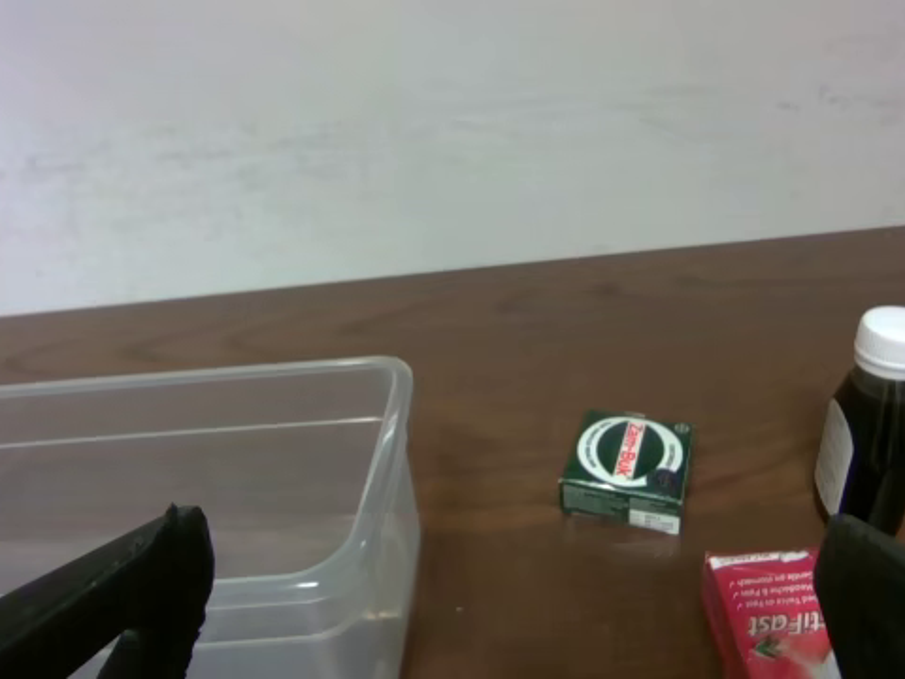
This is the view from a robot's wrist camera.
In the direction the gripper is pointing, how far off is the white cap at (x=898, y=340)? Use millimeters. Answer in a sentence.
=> Projected onto the approach axis, the distance from the fingertips to the white cap at (x=898, y=340) comes to 154 millimeters.
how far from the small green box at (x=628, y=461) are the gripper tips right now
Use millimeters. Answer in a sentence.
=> From the end effector fingertips to the small green box at (x=628, y=461) it is 237 millimeters.
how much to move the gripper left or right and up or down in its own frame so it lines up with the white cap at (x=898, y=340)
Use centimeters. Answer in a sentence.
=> Move the gripper 15.6 centimeters to the right and 3.3 centimeters down.
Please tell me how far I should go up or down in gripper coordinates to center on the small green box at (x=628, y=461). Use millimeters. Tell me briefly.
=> The gripper should go 122 millimeters down.
